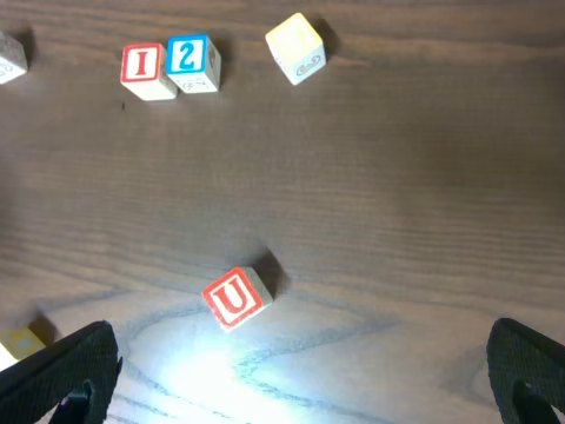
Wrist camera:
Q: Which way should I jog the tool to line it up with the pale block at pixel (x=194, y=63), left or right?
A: left
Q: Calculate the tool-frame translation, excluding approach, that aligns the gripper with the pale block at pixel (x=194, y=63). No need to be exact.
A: left: 7 cm, then up: 5 cm
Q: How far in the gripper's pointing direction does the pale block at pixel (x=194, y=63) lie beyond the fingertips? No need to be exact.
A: roughly 21 cm
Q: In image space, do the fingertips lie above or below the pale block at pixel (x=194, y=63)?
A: below
